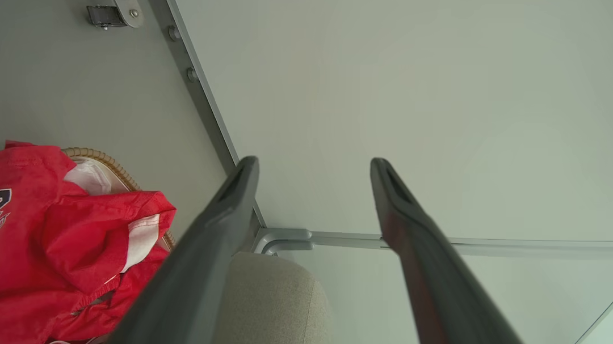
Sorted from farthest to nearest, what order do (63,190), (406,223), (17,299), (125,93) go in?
(125,93) > (63,190) > (17,299) > (406,223)

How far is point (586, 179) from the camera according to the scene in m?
0.602

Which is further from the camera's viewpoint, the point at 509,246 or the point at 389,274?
the point at 389,274

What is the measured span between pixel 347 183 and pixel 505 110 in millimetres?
398

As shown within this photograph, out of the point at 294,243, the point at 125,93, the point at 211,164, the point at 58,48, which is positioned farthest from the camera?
the point at 294,243

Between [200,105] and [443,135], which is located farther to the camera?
[200,105]

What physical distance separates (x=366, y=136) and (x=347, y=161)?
0.095 meters

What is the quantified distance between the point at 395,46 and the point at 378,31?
4.4 centimetres

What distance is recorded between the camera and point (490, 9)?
43.3 centimetres

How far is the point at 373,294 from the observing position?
3.705 feet

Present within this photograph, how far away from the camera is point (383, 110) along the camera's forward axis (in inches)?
23.69

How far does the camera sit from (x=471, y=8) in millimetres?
438

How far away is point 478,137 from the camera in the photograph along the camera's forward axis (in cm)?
59.7

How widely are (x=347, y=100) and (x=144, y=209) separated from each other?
0.439 m

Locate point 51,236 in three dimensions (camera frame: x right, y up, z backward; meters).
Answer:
(-0.297, -0.076, -0.318)

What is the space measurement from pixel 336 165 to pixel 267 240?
412 millimetres

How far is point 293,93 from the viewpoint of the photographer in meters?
0.620

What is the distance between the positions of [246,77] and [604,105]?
0.716 meters

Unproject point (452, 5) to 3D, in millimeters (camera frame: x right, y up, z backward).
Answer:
(250, 284, -442)

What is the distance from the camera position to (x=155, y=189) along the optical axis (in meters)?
0.604

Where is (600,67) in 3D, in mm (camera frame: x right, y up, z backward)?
(518, 181, -446)

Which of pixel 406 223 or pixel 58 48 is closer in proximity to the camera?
pixel 406 223

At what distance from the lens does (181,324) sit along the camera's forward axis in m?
0.057
